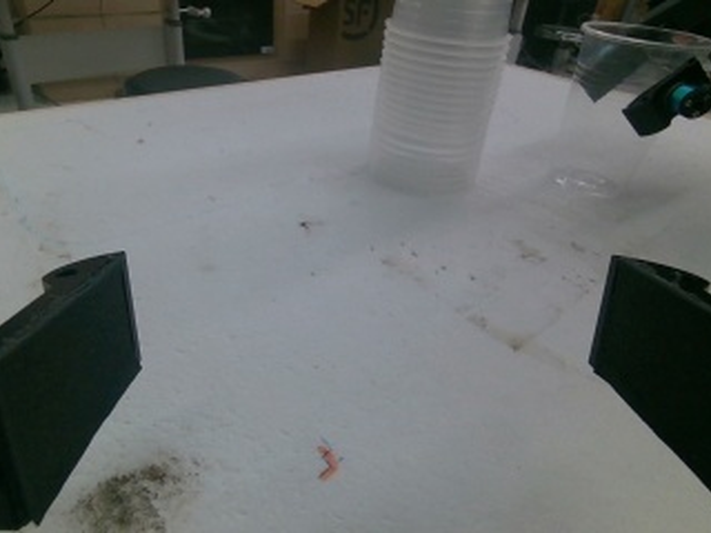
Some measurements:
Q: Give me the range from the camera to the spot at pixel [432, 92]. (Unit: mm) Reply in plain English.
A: Seen from the camera, the spot at pixel [432, 92] lies at a depth of 263 millimeters.
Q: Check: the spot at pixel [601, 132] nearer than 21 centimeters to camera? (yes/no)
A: no
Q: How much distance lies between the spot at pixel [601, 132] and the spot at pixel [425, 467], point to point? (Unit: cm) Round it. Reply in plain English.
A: Taking depth into account, the spot at pixel [601, 132] and the spot at pixel [425, 467] are 26 centimeters apart.
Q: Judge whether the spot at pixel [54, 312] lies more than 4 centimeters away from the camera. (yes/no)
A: yes
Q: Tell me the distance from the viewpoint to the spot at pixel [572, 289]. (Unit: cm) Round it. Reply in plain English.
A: The camera is separated from the spot at pixel [572, 289] by 23 centimeters.
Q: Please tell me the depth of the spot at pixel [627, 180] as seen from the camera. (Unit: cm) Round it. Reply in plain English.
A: The camera sees the spot at pixel [627, 180] at a depth of 34 centimeters.
